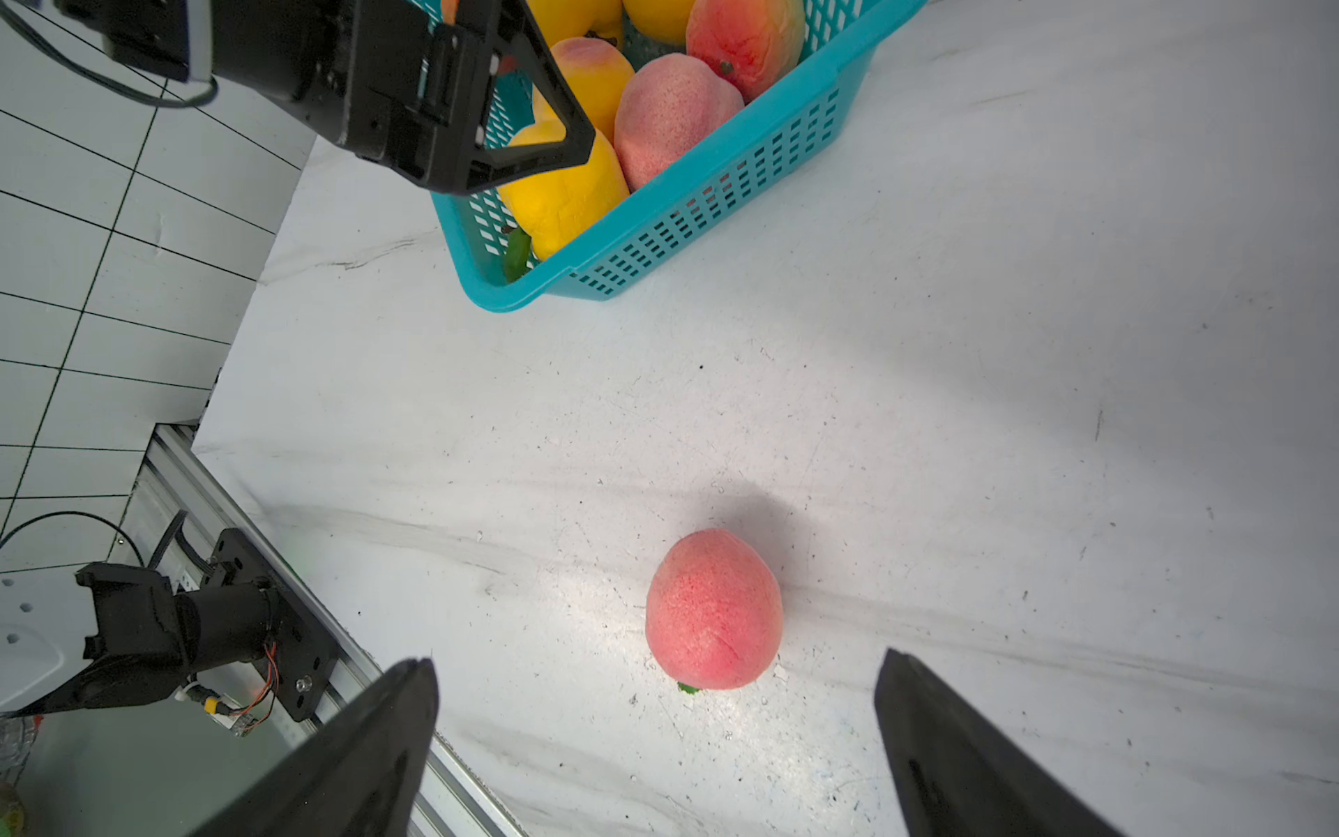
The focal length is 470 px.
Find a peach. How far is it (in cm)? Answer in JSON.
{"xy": [713, 602], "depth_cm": 22.3}
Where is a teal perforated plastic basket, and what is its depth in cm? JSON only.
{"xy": [811, 94], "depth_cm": 19.9}
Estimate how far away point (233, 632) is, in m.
0.39
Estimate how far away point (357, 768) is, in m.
0.07
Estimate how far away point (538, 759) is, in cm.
31.7
